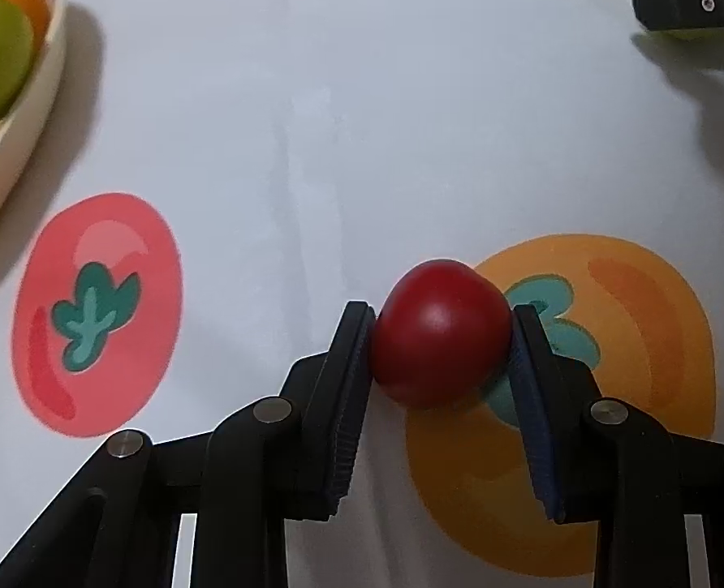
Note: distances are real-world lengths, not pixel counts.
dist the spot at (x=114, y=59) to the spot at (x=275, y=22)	3.1 in
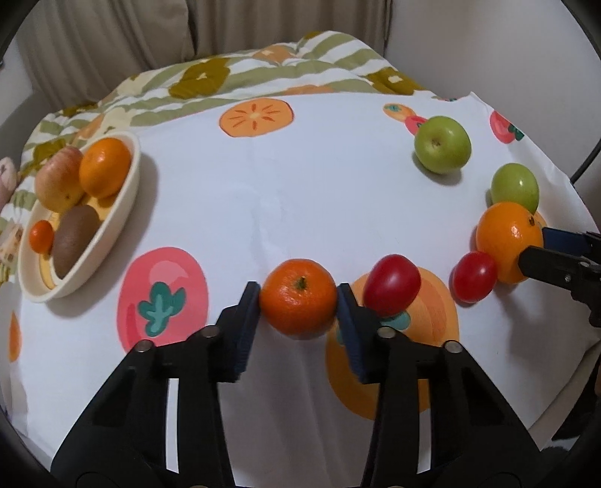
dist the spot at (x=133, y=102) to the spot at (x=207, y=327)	39.0 in
